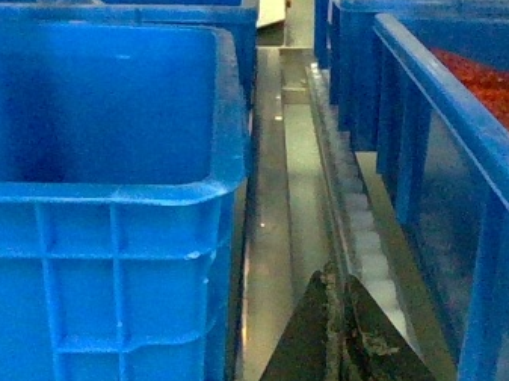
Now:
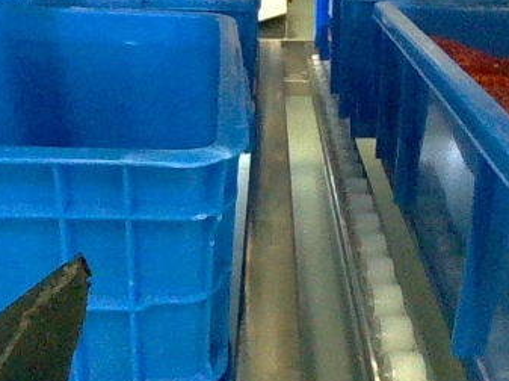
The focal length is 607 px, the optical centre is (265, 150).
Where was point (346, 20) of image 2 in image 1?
[346, 31]
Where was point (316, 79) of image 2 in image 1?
[315, 88]
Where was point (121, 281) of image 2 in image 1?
[109, 322]
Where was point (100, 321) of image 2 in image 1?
[87, 363]
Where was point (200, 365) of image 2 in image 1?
out of view
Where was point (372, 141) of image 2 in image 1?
[372, 155]
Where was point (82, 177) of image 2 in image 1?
[67, 215]
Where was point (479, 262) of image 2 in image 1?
[487, 295]
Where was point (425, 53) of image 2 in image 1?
[428, 71]
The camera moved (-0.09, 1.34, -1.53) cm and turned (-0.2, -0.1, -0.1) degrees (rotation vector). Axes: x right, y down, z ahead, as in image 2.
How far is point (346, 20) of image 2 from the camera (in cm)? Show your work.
In image 1: (346, 31)
Lens distortion: small
With the camera's turn undone = (346, 31) rotated by (0.2, 0.1, 0.1) degrees = (347, 29)
Shift in y = 29 - 20 = 9 px, too small to triangulate
Estimated depth ~ 64.8 cm
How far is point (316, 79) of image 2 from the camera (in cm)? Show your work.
In image 1: (315, 88)
Lens distortion: small
With the camera's turn undone = (315, 88) rotated by (0.2, 0.1, 0.1) degrees = (316, 86)
Shift in y = 86 - 79 = 7 px, too small to triangulate
Estimated depth ~ 92.1 cm
